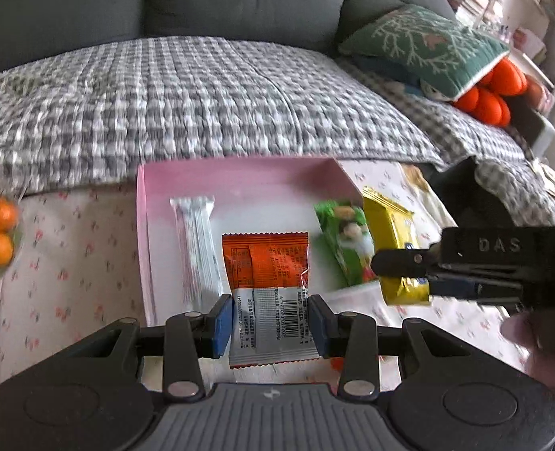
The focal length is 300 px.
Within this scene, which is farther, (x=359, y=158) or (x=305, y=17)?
(x=305, y=17)

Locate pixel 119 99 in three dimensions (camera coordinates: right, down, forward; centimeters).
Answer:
(-20.9, -17.1, 33.3)

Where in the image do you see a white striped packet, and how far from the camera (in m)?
[197, 249], 0.259 m

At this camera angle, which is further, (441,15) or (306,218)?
(441,15)

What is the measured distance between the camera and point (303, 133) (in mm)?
413

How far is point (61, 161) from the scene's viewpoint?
283 millimetres

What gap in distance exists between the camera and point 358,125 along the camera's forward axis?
0.455 m

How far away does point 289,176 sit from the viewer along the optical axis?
1.265 feet

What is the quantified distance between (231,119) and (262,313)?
30.1 centimetres

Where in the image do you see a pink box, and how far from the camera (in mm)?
[233, 177], 355 mm

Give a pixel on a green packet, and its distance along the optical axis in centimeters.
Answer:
[347,241], 29.4 centimeters

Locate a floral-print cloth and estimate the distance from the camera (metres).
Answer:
[73, 261], 0.255 metres

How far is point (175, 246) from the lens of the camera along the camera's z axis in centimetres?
29.2

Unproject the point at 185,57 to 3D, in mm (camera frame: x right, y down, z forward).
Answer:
(-182, -339, 512)

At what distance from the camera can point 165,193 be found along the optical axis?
334 mm

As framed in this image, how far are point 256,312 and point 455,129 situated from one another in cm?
63.7

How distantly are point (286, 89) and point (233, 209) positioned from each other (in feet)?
0.836

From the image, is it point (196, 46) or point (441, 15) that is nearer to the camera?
point (196, 46)

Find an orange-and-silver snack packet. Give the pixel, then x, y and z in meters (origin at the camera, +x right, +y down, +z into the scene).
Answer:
(269, 289), at (-0.004, 0.032, 0.147)

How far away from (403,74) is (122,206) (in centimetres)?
73.0

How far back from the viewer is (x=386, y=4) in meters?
0.745

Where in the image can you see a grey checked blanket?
(193, 93)

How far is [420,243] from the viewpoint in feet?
1.228
